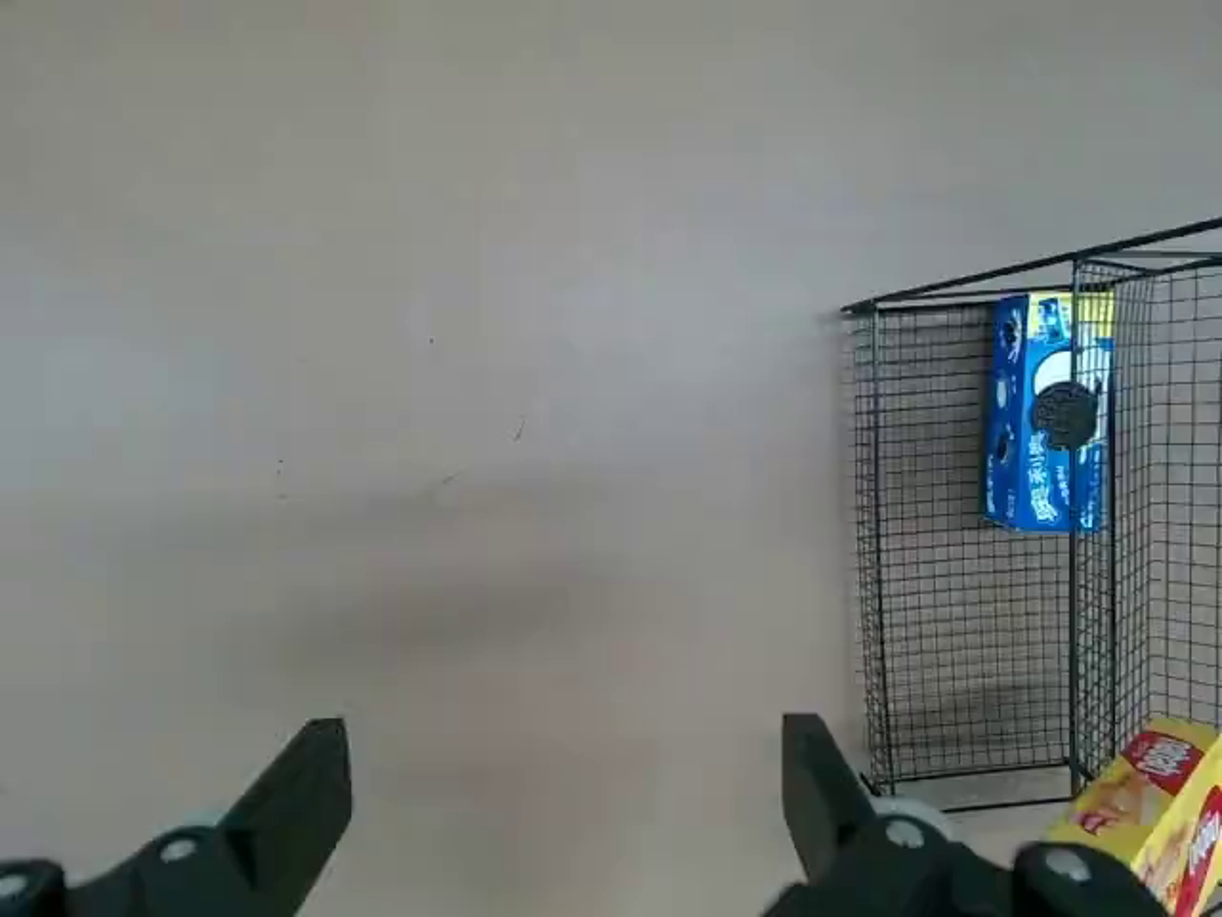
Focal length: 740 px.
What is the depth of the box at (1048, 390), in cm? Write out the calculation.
Actual size ≈ 17.0 cm
Opposite edges: (1040, 529), (1055, 292)
Size in the image = sqrt((1055 - 1040)^2 + (529 - 292)^2) = 237 px
Depth = focal length * actual size / size in the image = 740 * 17.0 / 237 = 53.1 cm
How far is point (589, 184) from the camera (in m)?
0.57
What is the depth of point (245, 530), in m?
0.59
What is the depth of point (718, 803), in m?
0.62
